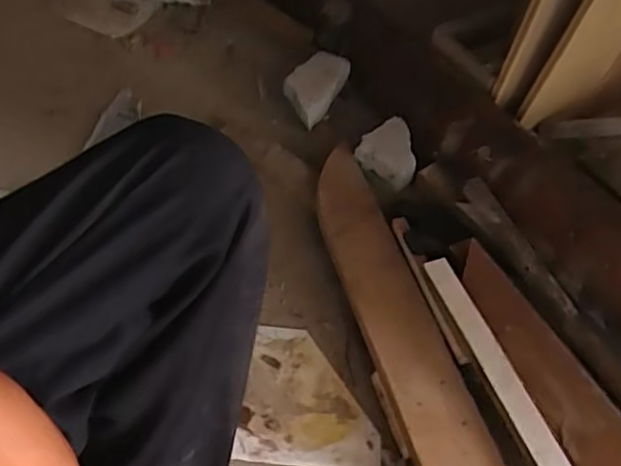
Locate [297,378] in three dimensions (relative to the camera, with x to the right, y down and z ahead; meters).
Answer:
(-0.020, 0.185, 0.810)

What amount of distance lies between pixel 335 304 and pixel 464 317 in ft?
0.574

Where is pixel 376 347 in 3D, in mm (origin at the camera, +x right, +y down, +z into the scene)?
(79, 142, 797)

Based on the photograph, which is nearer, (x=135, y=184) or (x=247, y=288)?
(x=135, y=184)

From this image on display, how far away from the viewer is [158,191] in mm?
372

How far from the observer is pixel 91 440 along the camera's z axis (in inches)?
17.68

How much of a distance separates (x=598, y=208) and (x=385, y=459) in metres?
0.429

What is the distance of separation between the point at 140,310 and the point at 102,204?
0.070 m

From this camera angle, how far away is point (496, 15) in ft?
3.841

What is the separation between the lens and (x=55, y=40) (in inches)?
44.13

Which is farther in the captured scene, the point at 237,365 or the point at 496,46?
the point at 496,46

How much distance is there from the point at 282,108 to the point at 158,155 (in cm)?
69.8

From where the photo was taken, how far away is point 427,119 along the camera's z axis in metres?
1.173

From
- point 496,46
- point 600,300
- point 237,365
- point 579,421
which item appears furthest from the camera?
point 496,46

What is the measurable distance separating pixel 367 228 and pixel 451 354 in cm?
21.7

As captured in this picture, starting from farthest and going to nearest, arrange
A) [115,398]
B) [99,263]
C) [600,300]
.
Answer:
[600,300], [115,398], [99,263]

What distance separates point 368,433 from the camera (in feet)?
2.554

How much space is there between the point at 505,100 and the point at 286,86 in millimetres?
360

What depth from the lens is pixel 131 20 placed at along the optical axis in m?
1.161

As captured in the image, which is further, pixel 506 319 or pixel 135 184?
pixel 506 319

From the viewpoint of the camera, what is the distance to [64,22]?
112.0cm

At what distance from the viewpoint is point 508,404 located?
0.753 m

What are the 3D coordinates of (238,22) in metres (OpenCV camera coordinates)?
(-0.146, -0.422, 1.217)
